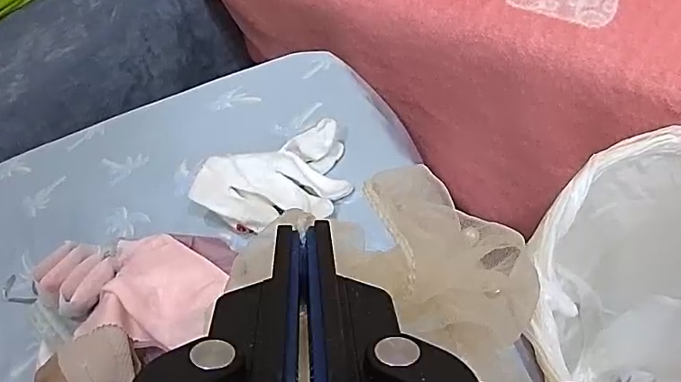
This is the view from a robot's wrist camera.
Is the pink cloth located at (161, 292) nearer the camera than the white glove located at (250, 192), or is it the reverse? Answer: The pink cloth.
